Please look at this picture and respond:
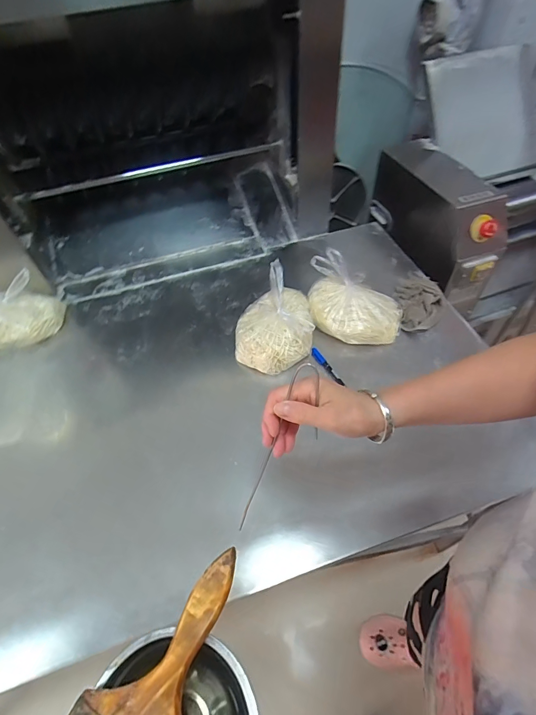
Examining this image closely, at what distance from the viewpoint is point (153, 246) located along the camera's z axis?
3.417 ft

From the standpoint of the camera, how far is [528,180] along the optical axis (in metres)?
1.05

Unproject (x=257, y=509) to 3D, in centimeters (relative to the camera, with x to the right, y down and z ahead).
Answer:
(-1.7, 24.7, 59.7)

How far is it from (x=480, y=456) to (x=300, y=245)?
68.4 centimetres

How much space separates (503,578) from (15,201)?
1073mm

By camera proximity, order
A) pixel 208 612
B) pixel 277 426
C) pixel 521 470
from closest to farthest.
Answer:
pixel 208 612, pixel 277 426, pixel 521 470

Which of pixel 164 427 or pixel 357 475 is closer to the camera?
pixel 357 475

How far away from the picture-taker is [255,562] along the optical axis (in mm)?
559

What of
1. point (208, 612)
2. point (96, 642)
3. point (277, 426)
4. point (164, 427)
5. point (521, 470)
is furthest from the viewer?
point (164, 427)

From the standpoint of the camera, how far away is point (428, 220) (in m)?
1.00

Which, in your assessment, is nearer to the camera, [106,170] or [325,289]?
[325,289]

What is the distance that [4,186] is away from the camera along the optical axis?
83.4 centimetres

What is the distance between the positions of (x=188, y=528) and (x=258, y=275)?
61.2cm

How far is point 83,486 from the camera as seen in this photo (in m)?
0.66

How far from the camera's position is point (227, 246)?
1025mm

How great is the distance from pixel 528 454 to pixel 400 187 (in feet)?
2.49

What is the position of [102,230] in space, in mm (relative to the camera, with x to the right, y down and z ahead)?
(-464, -355, 1033)

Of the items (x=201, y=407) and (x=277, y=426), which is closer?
(x=277, y=426)

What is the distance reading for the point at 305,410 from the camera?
1.184 feet

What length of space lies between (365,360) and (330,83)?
632 millimetres

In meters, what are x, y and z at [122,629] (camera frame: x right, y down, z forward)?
(-0.202, 0.379, 0.514)

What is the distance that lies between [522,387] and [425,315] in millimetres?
445

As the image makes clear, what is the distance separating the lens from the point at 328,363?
0.76 metres
